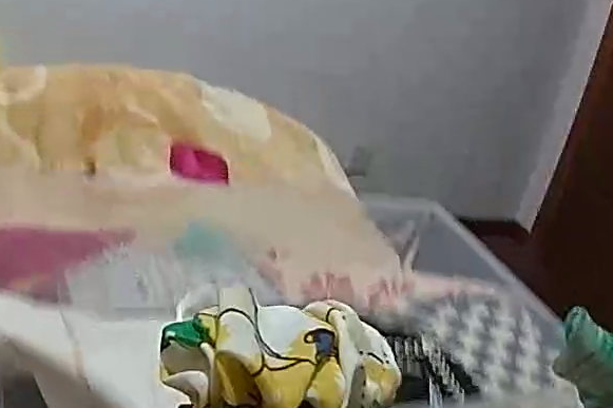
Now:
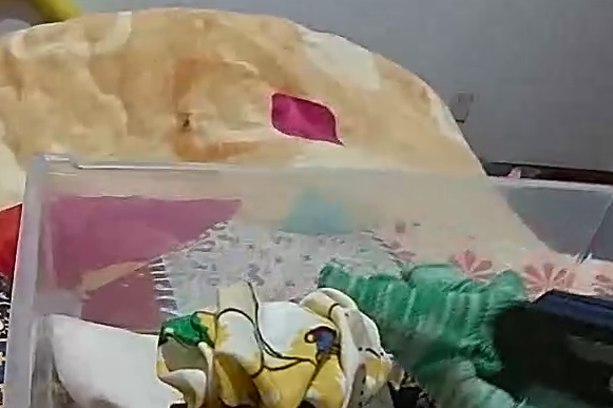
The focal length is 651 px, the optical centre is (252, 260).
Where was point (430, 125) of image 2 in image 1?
[317, 171]
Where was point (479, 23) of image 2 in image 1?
[381, 77]
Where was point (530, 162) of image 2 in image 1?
hidden
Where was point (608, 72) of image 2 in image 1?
[509, 122]
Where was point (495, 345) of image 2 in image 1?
moved
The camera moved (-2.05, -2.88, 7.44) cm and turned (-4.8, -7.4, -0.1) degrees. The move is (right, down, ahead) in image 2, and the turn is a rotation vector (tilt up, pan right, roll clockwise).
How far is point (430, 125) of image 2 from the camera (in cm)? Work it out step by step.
In image 1: (317, 171)
Lens distortion: too large to triangulate
Estimated depth: about 82.4 cm
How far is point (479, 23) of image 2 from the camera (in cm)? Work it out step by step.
In image 1: (381, 77)
Lens distortion: too large to triangulate
Estimated depth: about 171.6 cm
